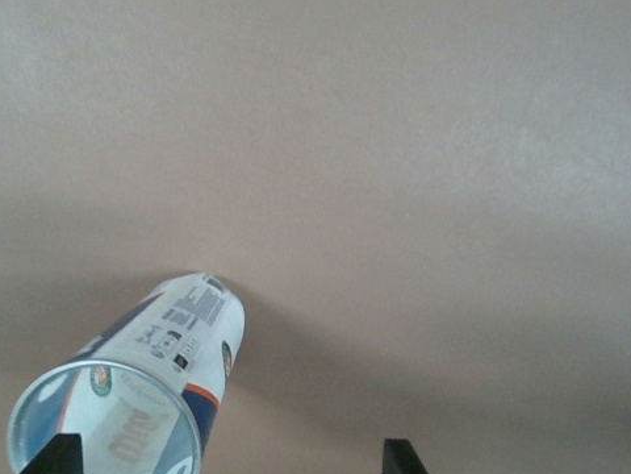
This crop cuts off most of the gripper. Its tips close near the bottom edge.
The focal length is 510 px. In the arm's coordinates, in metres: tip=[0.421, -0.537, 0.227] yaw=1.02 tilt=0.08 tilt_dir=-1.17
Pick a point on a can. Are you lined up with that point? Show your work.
Can: at (157, 374)
Going straight down, the gripper lands at: (267, 308)
Error right in the picture ~ -0.033 m
Error up in the picture ~ 0.018 m, ignoring height (the point only appears below the landing spot because of the viewpoint)
Picture right, in the arm's axes = (cos(yaw), sin(yaw)) = (cos(1.02), sin(1.02)) = (0.523, 0.852)
Picture up, in the arm's axes = (-sin(yaw), cos(yaw)) = (-0.852, 0.523)
Move = error right * picture right + error up * picture up = -0.033 * (0.523, 0.852) + 0.018 * (-0.852, 0.523) = (-0.033, -0.019) m
New position = tip + move = (0.421, -0.537) + (-0.033, -0.019) = (0.388, -0.556) m
Length of the move = sqrt((-0.033)**2 + (-0.019)**2) = 0.038 m
Lined up (within 0.02 m)? 0.038 >= 0.02, so no
